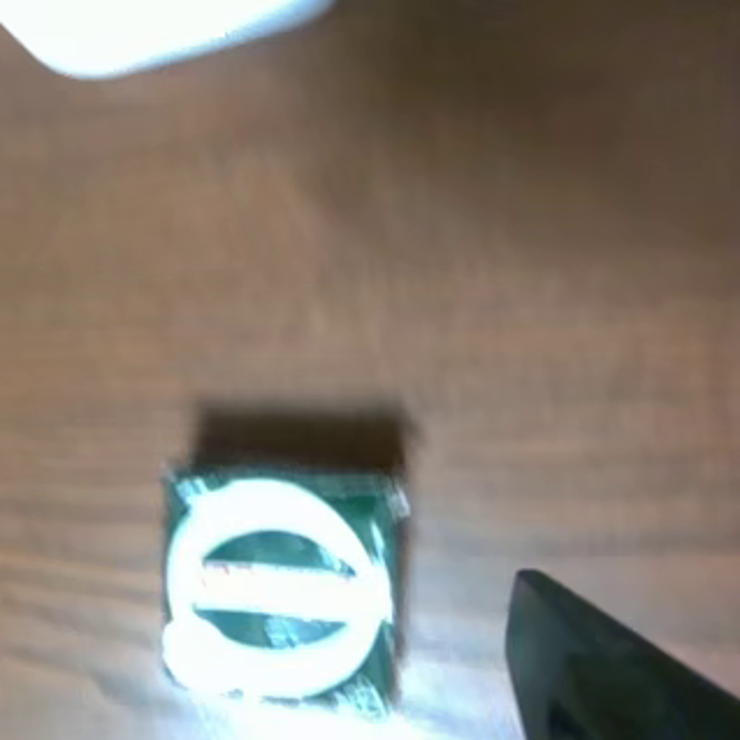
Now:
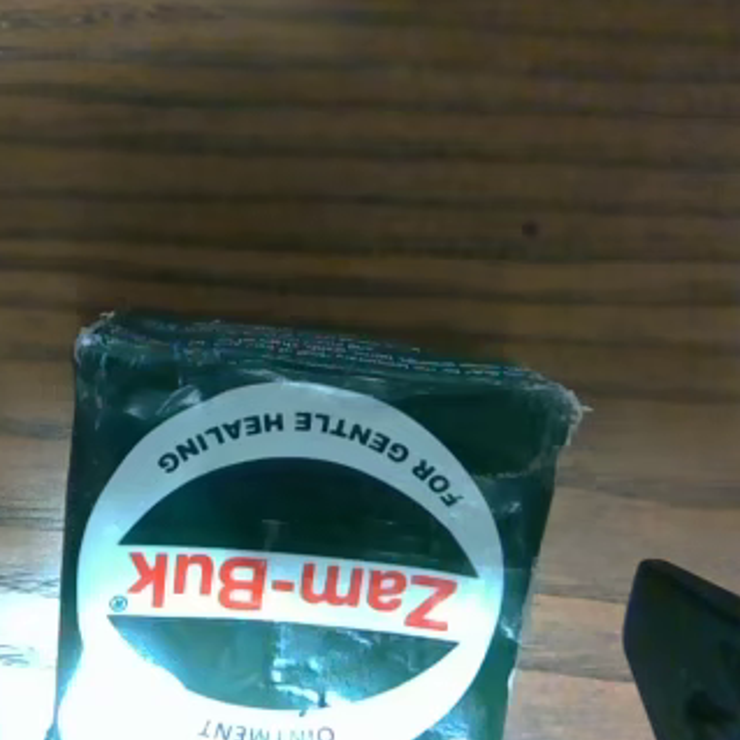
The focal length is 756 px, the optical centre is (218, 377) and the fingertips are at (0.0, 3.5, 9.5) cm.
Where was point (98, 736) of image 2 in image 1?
[187, 672]
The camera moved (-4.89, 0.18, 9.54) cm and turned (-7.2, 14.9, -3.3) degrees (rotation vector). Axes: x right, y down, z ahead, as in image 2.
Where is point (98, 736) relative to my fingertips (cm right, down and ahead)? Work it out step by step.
Match in image 1: (187, 672)
Lens distortion: small
With the camera's turn undone = (187, 672) rotated by (7.2, -14.9, 3.3) degrees = (-26, 570)
Shift in y = 570 - 736 = -166 px
Pixels from centre = 570 - 377 = 193 px
Depth = (focal length * move down - pixels from centre * move ahead) / shift = (756 * 0.18 - 193 * 9.54) / (-166) = (136.08 - 1841.22) / (-166) = -1705.14 / (-166) = 10.3 cm
Right of the camera = (x - centre x) * depth / focal length = (98 - 218) * 10.3 / 756 = -1.6 cm
Down from the camera = (y - centre y) * depth / focal length = (736 - 377) * 10.3 / 756 = 4.9 cm
Offset = (right, down, depth) - fingertips = (-1.6, 4.9, 10.3) - (0.0, 3.5, 9.5) = (-1.6, 1.4, 0.8) cm
Is that point where the fingertips would close? maybe
